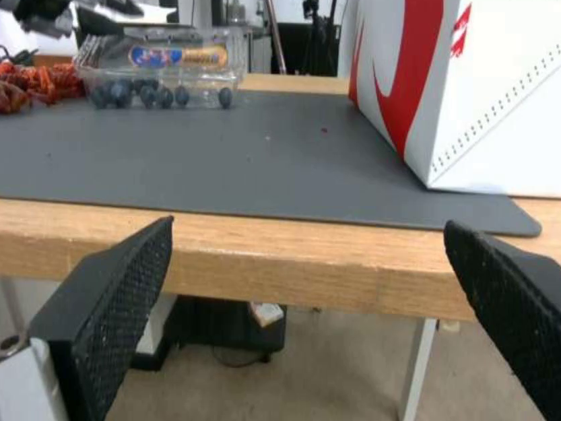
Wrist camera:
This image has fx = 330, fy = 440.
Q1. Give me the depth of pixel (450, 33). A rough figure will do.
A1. 7 in

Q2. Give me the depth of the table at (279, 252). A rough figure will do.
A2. 6 in

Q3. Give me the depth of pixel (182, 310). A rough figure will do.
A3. 49 in

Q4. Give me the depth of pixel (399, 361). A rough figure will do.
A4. 47 in

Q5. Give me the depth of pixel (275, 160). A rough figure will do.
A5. 10 in

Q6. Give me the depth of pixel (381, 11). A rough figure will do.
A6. 11 in

